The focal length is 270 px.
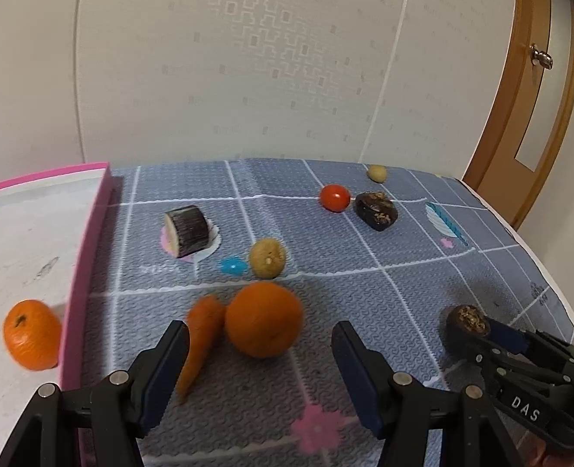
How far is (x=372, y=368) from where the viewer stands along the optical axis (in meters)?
0.08

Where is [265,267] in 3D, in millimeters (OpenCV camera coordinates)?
(-14, 22, 172)

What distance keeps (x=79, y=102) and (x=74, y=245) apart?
16.9 centimetres

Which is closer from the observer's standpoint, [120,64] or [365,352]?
[365,352]

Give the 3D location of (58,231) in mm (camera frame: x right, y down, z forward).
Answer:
(-192, -6, 165)

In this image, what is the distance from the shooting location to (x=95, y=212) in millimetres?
163

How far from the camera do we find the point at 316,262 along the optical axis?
0.21m

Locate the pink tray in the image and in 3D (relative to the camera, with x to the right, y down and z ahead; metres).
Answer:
(86,279), at (-0.127, 0.027, 0.132)

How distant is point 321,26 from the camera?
0.25 m

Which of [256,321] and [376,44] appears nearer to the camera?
[256,321]

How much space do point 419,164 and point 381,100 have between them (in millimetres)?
177

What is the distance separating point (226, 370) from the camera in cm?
12.7

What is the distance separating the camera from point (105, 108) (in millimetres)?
218

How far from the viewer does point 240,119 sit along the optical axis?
294 mm

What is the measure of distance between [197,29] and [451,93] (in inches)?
17.00

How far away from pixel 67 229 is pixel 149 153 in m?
0.14

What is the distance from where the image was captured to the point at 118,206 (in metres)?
0.21

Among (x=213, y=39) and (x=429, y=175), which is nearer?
(x=213, y=39)
